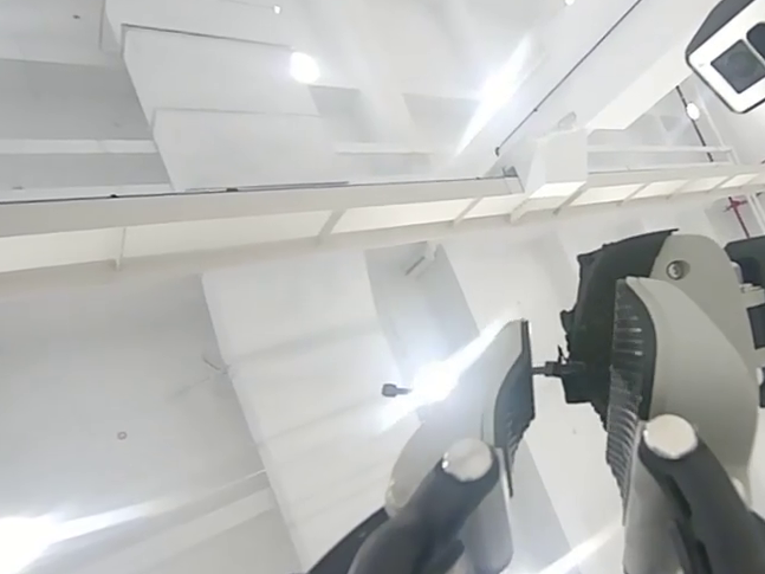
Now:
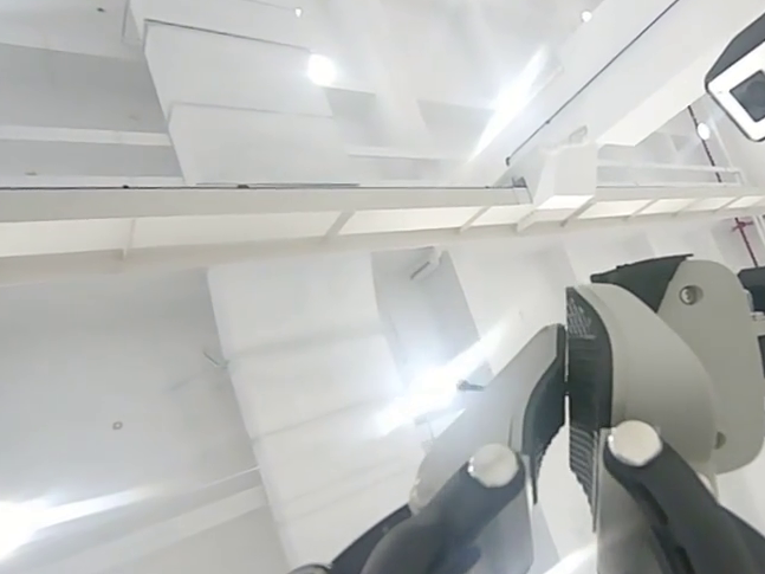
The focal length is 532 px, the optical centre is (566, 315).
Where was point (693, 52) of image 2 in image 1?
[679, 31]
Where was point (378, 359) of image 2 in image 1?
[379, 356]
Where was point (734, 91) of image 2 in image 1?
[715, 63]
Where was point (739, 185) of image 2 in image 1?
[731, 164]
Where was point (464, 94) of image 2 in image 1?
[449, 85]
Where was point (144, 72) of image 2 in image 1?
[125, 78]
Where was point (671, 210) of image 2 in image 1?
[664, 192]
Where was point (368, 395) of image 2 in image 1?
[370, 393]
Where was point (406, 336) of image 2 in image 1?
[405, 333]
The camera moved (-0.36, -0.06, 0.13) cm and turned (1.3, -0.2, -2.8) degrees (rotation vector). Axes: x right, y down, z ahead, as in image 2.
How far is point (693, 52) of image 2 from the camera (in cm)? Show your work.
Same point in image 1: (679, 31)
Lens distortion: small
Corrected for the turn = (679, 31) rotated by (-1.3, 0.2, 2.8) degrees = (693, 52)
Shift in x = 693 − 693 = 0 px, too small to triangulate
Depth ≈ 501.3 cm
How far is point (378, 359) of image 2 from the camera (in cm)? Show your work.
Same point in image 1: (379, 356)
Lens distortion: small
Corrected for the turn = (379, 356) rotated by (-1.3, 0.2, 2.8) degrees = (379, 359)
Shift in x = 379 − 378 = 1 px, too small to triangulate
Depth ≈ 540.4 cm
